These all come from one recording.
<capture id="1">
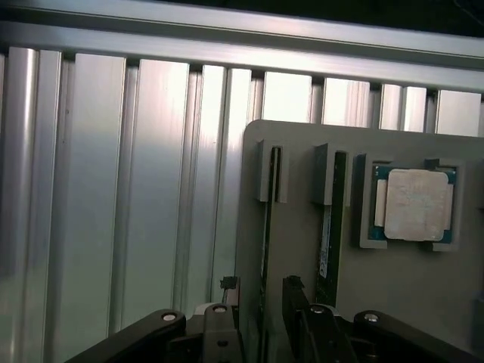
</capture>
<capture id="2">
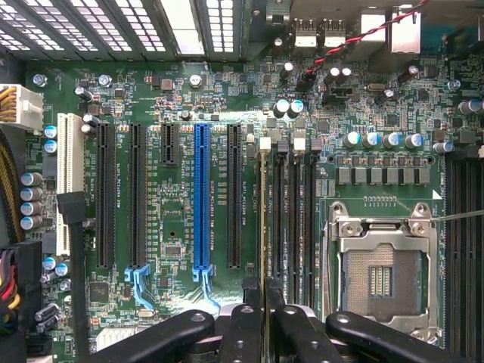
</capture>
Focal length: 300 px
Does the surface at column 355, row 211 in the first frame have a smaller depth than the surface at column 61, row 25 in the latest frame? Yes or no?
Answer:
No.
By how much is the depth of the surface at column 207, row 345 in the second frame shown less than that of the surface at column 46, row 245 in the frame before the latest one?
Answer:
0.095 metres.
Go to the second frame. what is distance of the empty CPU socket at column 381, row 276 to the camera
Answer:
Around 0.192 metres.
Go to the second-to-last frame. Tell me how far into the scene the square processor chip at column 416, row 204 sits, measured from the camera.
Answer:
Around 0.180 metres.
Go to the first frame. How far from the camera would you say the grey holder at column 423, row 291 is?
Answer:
Around 0.195 metres.
